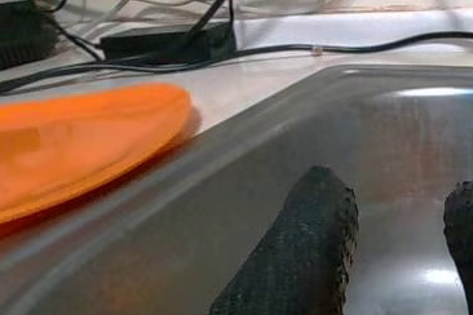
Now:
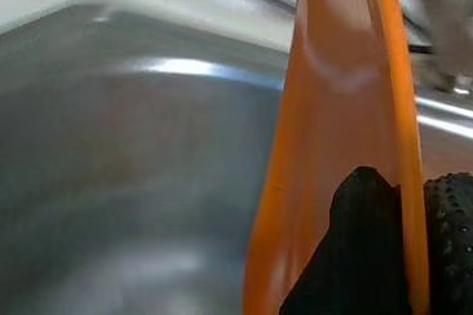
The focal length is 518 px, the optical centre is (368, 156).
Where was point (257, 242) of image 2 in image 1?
out of view
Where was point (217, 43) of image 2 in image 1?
[440, 72]
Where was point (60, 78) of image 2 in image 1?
[329, 111]
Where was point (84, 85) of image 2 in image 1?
[346, 116]
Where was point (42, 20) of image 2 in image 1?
[306, 81]
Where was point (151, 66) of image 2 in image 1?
[388, 95]
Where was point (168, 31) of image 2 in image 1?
[398, 72]
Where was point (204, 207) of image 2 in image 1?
hidden
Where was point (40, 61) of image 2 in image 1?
[314, 102]
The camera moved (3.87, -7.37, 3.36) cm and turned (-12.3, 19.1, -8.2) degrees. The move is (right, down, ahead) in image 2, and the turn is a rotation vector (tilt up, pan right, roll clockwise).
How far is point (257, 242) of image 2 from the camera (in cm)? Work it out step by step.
In image 1: out of view, so can't triangulate
Depth by eye ~ 25.1 cm
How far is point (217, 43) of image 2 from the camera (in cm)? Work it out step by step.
In image 1: (440, 72)
Lens distortion: small
With the camera's turn undone = (440, 72) rotated by (12.3, -19.1, 8.2) degrees = (285, -50)
Shift in y = -50 - 43 = -93 px
Pixels from centre = -50 - 156 = -206 px
Depth = (focal length * move down - pixels from centre * move ahead) / shift = (518 * (-7.37) - (-206) * 3.36) / (-93) = (-3817.66 - (-692.16)) / (-93) = -3125.5 / (-93) = 33.6 cm
